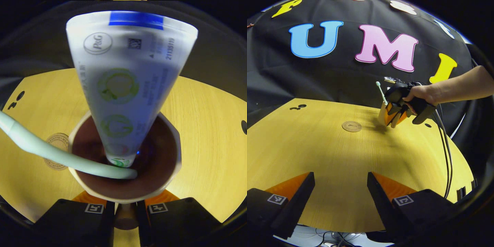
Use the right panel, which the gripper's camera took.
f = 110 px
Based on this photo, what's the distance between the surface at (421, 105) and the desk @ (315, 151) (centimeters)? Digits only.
34.7

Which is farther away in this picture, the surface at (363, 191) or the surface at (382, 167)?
surface at (382, 167)

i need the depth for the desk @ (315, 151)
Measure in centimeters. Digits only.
29.9

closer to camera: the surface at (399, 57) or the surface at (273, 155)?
surface at (273, 155)

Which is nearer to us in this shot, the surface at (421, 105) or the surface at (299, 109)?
surface at (421, 105)

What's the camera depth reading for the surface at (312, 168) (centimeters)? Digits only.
23.9

